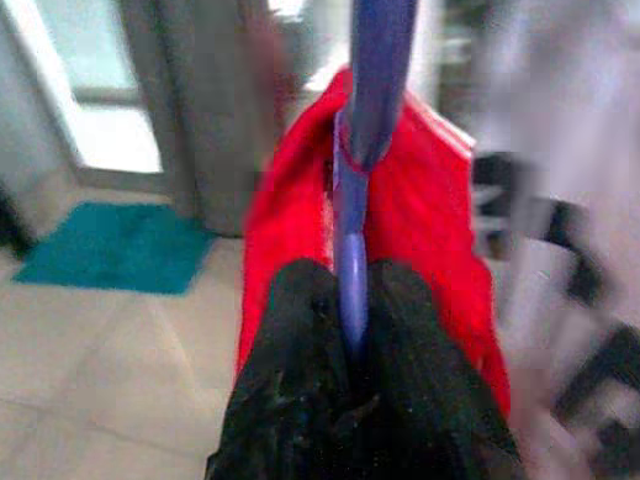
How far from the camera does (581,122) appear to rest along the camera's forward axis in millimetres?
222

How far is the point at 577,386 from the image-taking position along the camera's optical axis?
272 millimetres

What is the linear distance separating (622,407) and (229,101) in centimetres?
84.9

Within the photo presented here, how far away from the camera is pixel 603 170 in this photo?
218 millimetres

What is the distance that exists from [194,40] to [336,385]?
0.93 meters

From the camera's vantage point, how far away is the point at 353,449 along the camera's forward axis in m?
0.06

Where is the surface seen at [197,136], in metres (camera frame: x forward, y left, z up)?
(1.033, 0.254, 0.216)

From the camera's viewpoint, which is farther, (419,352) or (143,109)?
(143,109)

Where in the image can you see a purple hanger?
[365, 103]

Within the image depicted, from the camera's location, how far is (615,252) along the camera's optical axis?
22.6cm

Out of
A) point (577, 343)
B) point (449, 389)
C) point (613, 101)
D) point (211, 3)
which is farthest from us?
point (211, 3)

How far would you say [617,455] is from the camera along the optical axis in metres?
0.26

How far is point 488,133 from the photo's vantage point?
0.28m

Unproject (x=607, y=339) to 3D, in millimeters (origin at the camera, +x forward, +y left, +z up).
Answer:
(246, -142, -49)

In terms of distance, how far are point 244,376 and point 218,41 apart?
0.91 metres

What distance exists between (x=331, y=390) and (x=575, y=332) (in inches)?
9.58

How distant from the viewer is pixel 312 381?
0.203ft

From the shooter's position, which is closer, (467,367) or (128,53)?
(467,367)
